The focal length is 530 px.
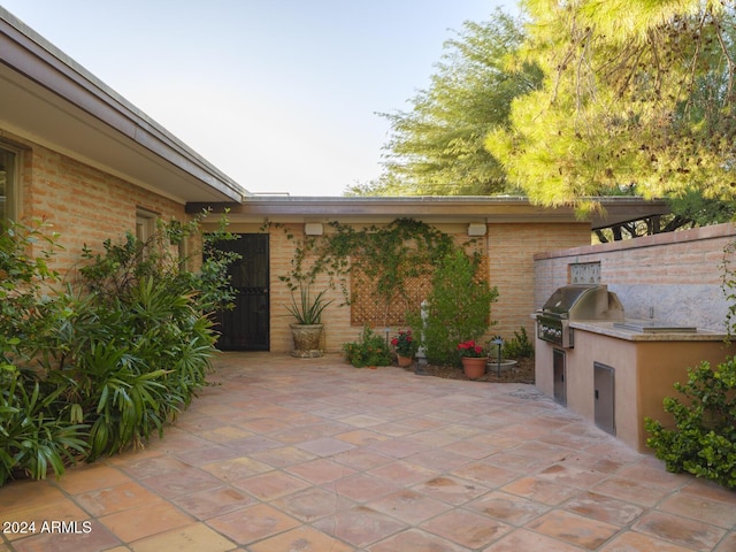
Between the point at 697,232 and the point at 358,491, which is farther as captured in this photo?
the point at 697,232

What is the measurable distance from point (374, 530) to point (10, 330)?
2.63m

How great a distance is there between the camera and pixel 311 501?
301 centimetres

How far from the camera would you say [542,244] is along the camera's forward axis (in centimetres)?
914

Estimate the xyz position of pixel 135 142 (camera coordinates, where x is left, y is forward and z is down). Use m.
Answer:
(2.00, 4.53, -1.15)

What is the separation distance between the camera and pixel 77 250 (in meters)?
5.22

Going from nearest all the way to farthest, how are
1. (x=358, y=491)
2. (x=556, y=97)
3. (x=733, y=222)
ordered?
(x=358, y=491), (x=733, y=222), (x=556, y=97)

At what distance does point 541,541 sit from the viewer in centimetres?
253

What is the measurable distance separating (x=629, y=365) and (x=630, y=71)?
7.88 feet

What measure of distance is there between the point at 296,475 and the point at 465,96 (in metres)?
12.8

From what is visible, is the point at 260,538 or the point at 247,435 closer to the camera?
the point at 260,538

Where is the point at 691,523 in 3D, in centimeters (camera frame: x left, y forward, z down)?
(-167, 271, 128)

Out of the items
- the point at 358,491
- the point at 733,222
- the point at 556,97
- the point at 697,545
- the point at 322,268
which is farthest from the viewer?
the point at 322,268

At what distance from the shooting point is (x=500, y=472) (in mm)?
3488

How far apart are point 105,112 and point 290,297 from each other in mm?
5633

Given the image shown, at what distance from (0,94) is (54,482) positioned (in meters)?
2.53

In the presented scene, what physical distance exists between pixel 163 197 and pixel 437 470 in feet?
18.8

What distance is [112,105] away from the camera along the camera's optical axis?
393 centimetres

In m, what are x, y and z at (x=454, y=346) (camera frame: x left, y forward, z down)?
(-1.23, 7.49, 1.01)

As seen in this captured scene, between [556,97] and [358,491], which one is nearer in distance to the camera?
[358,491]

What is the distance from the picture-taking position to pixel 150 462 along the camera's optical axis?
11.9 feet

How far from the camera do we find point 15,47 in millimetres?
2863

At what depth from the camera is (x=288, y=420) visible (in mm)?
4828
